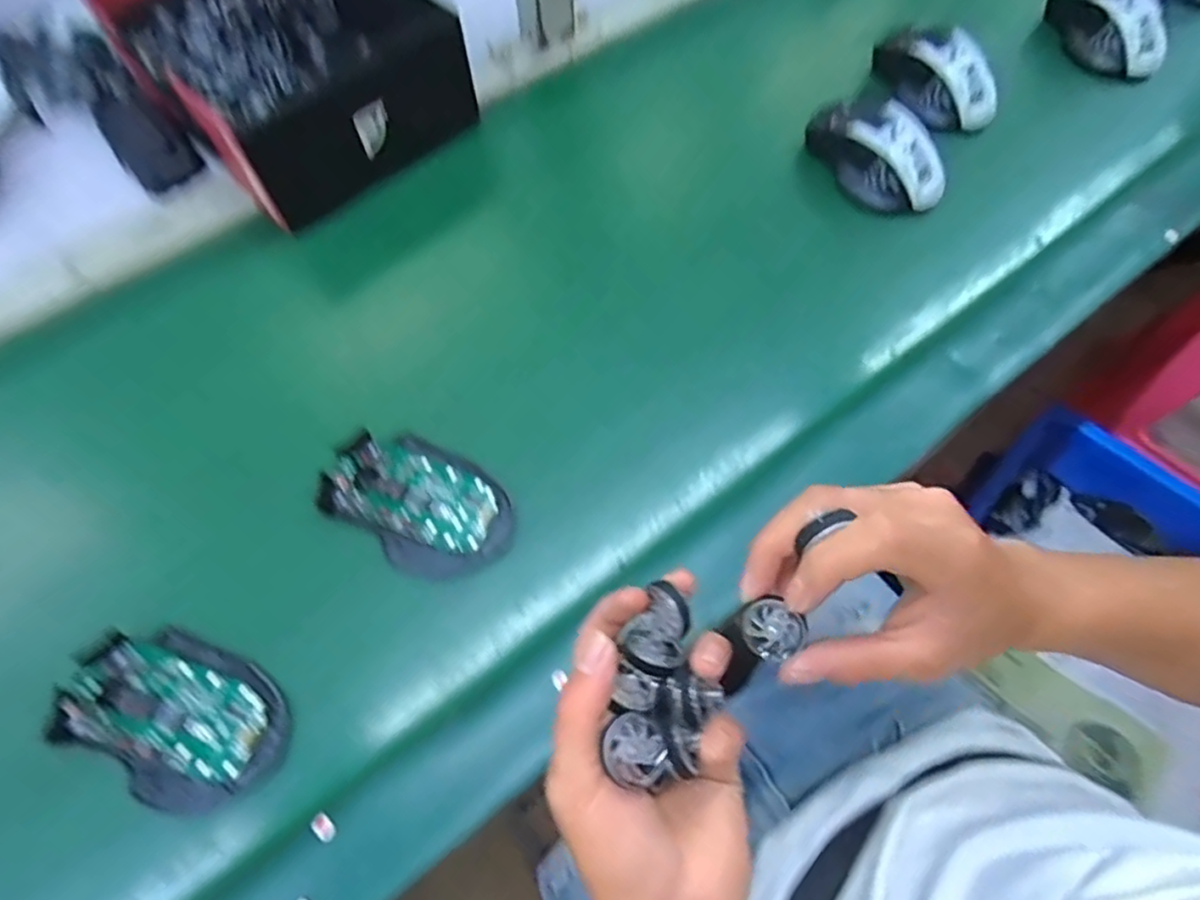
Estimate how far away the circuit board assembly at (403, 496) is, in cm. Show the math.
Endpoints: (342, 446), (496, 561)
True size ≈ 11.5 cm
Size in pixels = √((496 - 342)² + (561 - 446)²) = 192 px
Focal length ≈ 650 px
Depth = focal length × true size / size in pixels = 650 × 11.5 / 192 = 38.9 cm
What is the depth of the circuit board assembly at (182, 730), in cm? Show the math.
Endpoints: (76, 657), (269, 776)
True size ≈ 11.8 cm
Size in pixels = √((269 - 76)² + (776 - 657)²) = 227 px
Depth = focal length × true size / size in pixels = 650 × 11.8 / 227 = 33.8 cm
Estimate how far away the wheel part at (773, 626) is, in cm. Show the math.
Endpoints: (739, 628), (808, 628)
True size ≈ 2.9 cm
Size in pixels = 808 - 739 = 69 px
Depth = focal length × true size / size in pixels = 650 × 2.9 / 69 = 27.3 cm
